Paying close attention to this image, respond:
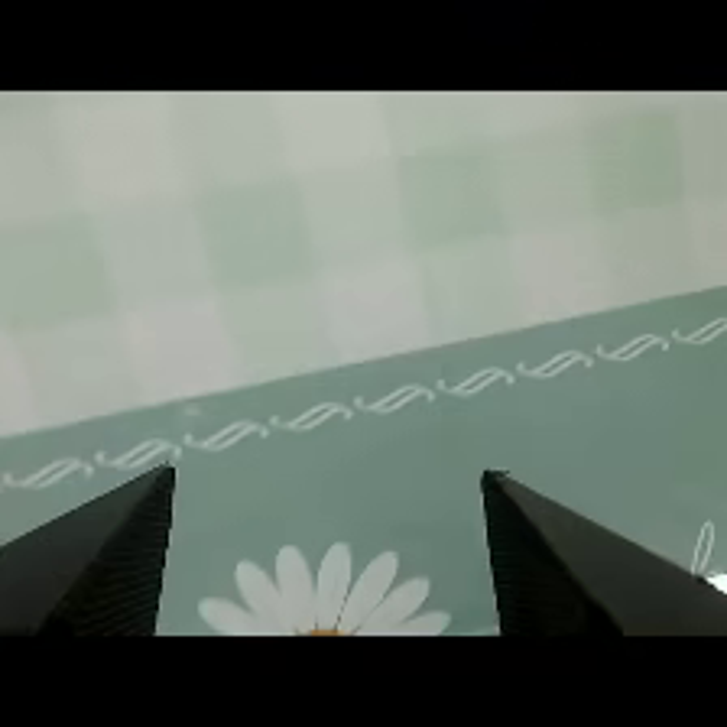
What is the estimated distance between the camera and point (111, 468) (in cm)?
30.8

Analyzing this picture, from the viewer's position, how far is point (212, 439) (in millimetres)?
312

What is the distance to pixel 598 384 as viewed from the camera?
335 mm

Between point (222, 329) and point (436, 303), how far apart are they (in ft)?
0.284

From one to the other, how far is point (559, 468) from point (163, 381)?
173 mm

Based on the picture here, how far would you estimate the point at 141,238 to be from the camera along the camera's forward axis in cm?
29.3

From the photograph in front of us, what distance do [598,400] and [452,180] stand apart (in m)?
0.115

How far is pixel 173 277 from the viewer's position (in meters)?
0.297

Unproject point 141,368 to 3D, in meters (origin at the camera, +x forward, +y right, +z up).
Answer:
(0.302, -0.077, 0.003)

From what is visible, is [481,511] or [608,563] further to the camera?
[481,511]

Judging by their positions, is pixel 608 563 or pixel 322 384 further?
pixel 322 384

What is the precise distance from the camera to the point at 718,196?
328mm

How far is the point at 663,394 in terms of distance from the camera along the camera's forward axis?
0.341m

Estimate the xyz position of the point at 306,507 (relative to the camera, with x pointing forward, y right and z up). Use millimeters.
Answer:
(324, -13, -55)

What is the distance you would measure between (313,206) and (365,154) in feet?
0.093

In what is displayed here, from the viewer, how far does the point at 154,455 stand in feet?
1.016

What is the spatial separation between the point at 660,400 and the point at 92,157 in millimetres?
254

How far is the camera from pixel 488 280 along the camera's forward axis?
0.318 m

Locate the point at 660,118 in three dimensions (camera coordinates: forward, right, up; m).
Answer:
(0.317, 0.131, 0.105)

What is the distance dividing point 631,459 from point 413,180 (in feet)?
0.513

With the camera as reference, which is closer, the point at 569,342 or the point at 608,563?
the point at 608,563
